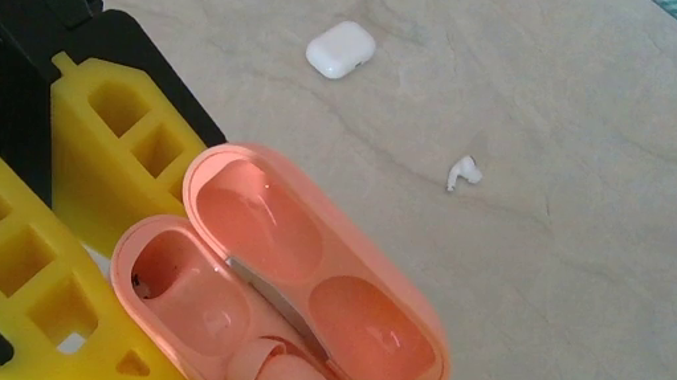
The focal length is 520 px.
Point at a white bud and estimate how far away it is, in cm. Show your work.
Pixel: (461, 172)
Edges: (447, 181), (477, 167)
Size in the image = sqrt((477 - 447)^2 + (181 - 167)^2) = 33 px
True size ≈ 2.5 cm
Depth = focal length * true size / size in the image = 520 * 2.5 / 33 = 39.4 cm
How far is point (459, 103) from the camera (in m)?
0.451
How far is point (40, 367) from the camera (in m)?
0.083
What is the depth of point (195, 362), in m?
0.092
